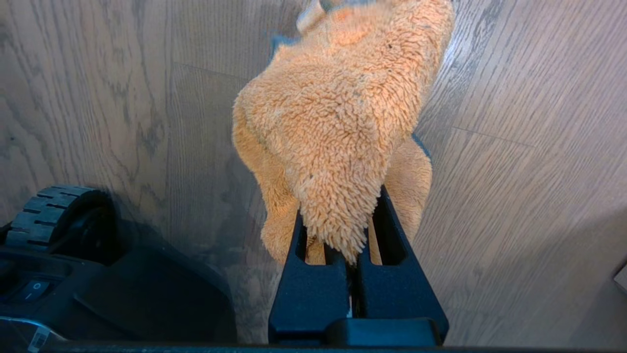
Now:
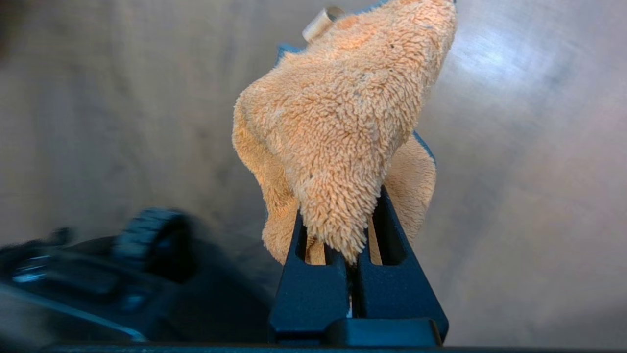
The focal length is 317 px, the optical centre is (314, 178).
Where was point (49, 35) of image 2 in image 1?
out of view
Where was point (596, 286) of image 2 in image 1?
[530, 218]
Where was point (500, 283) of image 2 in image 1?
[448, 227]
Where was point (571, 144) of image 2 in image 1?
[508, 77]
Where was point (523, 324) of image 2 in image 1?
[470, 266]
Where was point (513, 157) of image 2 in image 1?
[455, 94]
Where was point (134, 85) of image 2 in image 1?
[15, 27]
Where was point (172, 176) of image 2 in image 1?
[83, 144]
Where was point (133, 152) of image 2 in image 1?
[27, 118]
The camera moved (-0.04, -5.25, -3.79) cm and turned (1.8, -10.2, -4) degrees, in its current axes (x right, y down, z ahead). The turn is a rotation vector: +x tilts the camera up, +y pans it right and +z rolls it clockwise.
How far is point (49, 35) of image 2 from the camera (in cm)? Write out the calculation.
Match in image 1: out of view, so can't triangulate
Estimated depth ≈ 49.1 cm
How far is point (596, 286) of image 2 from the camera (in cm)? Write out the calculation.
Match in image 1: (530, 218)
Lens distortion: small
Corrected for the turn = (530, 218) rotated by (-1.8, 10.2, 4) degrees = (622, 255)
Parallax in y = 255 - 286 = -31 px
Pixels from centre = 255 - 178 = 77 px
Depth = (focal length · move down - pixels from centre · move ahead) / parallax = (317 · (-5.25) - 77 · (-3.79)) / (-31) = (-1664.25 - (-291.83)) / (-31) = -1372.42 / (-31) = 44.3 cm
